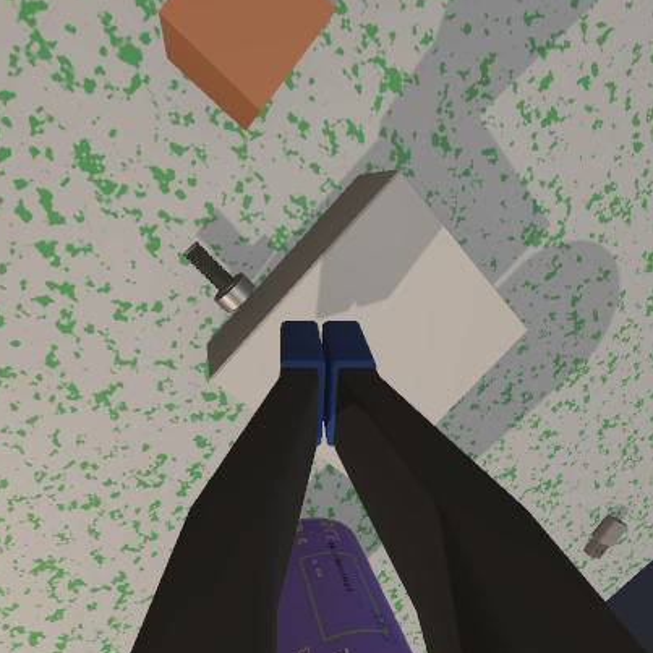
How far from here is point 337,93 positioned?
138 millimetres

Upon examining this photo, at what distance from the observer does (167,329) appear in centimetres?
14.4

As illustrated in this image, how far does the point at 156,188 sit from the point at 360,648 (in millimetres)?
182

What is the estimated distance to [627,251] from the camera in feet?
0.70

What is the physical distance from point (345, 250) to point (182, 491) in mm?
134

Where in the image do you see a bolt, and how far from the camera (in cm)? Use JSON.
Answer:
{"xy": [221, 279], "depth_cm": 13.4}

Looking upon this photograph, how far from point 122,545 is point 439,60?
0.25 metres

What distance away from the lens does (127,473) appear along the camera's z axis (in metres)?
0.16

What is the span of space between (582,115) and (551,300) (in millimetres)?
84

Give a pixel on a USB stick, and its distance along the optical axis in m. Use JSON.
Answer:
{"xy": [605, 537], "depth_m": 0.280}

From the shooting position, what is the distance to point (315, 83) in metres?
0.13

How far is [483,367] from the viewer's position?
16.0 cm

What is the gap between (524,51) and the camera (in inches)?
6.23

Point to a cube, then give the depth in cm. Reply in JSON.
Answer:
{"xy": [242, 15], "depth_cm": 9.2}

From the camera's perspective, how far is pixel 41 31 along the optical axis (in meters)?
0.10

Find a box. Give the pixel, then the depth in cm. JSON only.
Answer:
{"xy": [381, 287], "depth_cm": 13.3}

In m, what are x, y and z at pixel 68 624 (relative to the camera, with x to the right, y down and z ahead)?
(-0.127, 0.145, 0.173)

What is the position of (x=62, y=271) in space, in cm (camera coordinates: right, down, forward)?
(-9.7, -2.0, 12.4)
